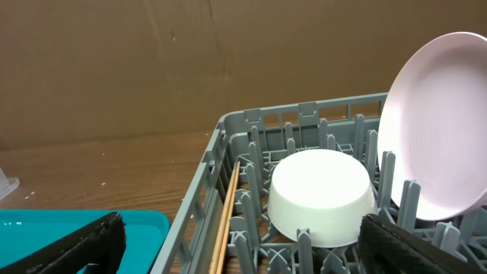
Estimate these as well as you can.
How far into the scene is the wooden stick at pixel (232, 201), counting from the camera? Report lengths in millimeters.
355 millimeters.
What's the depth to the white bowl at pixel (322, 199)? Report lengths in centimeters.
Around 22.6 centimeters.
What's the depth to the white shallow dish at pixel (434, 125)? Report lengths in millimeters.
About 261 millimeters from the camera.
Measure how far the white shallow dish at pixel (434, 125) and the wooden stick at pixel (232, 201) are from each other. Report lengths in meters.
Looks like 0.260 meters.
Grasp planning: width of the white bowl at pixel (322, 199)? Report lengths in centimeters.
Close to 10.3 centimeters.
